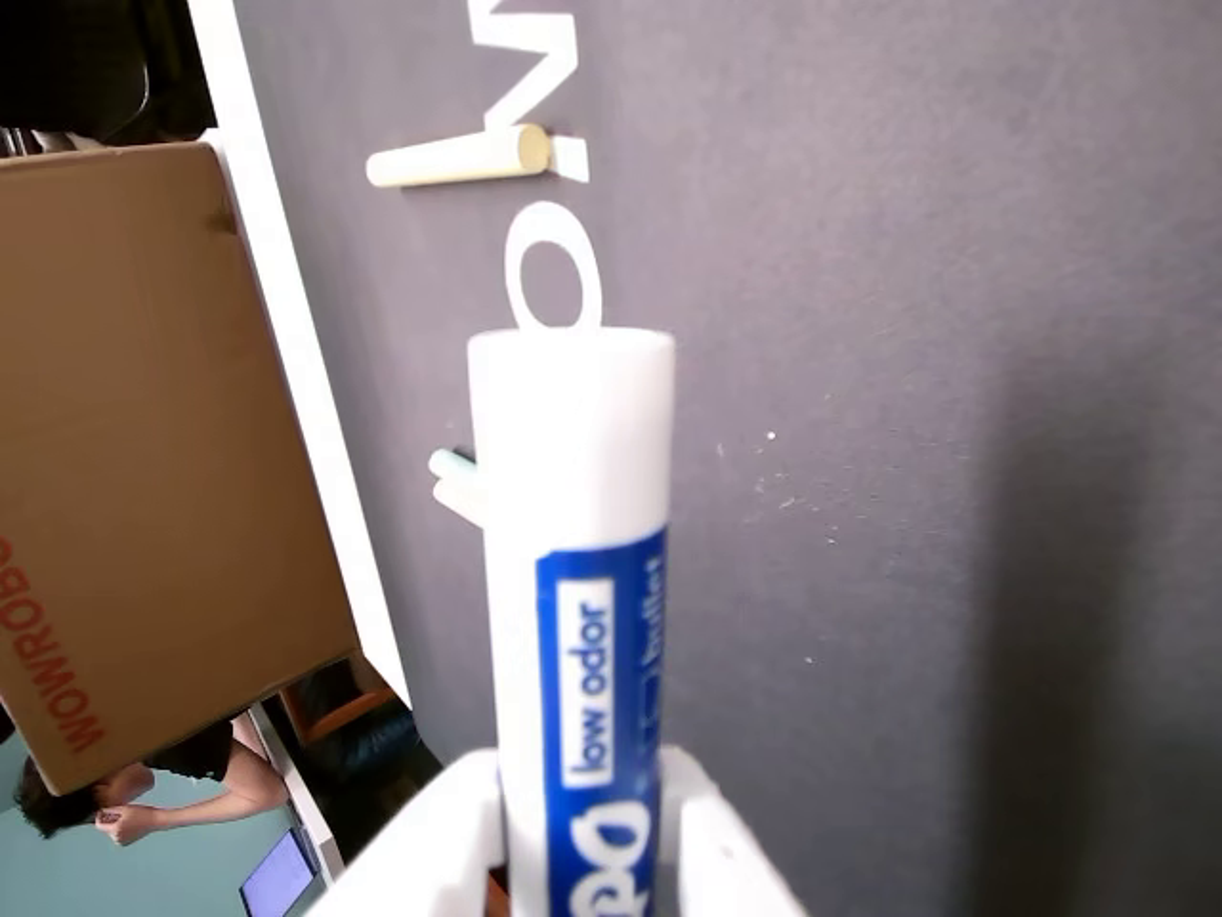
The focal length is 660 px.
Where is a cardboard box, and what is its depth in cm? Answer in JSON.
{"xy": [153, 442], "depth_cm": 44.1}
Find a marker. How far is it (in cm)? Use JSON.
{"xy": [573, 572], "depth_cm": 6.6}
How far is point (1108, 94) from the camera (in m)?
0.072
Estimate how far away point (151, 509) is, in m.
0.450
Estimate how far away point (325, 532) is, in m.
0.531
